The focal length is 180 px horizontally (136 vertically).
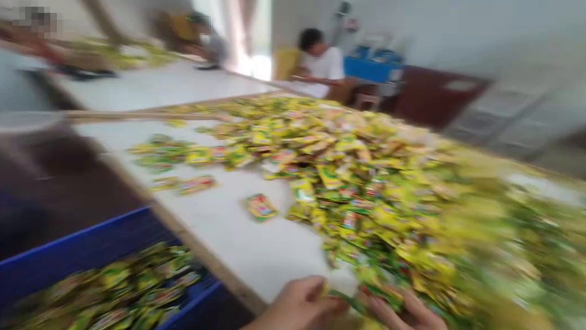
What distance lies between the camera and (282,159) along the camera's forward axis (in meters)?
0.559

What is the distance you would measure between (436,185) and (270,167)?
18.77 inches

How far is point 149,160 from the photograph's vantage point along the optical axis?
0.618 meters

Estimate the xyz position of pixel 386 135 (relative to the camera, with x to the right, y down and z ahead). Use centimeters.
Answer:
(28.4, -11.9, 50.4)

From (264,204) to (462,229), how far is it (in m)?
0.478

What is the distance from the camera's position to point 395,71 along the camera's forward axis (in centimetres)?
249.9

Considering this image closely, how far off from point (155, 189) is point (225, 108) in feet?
2.184

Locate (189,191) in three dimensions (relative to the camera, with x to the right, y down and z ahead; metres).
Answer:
(-0.288, 0.097, 0.529)

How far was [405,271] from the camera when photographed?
0.363 metres

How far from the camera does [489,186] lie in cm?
51.8

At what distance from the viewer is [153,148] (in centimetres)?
65.1

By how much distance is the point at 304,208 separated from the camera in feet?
1.499

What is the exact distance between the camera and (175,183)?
54.9 centimetres

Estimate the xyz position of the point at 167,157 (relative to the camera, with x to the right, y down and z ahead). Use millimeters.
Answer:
(-419, -33, 638)

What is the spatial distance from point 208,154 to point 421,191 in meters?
0.643

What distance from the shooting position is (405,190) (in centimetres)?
42.4
